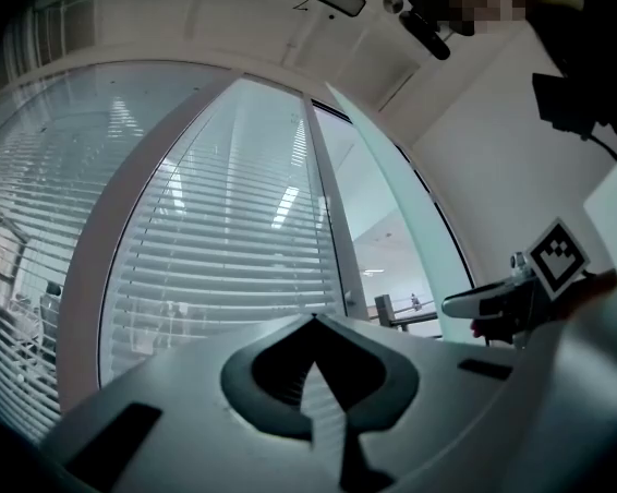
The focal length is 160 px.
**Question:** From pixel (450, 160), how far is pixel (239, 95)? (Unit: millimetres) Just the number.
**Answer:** 1517

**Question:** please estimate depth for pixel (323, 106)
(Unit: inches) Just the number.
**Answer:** 33

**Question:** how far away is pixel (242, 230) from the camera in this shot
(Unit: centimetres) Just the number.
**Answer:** 29

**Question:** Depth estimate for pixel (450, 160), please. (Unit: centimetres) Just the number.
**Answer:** 95

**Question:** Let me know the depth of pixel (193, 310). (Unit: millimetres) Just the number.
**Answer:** 204

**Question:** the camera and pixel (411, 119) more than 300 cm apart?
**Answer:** No.

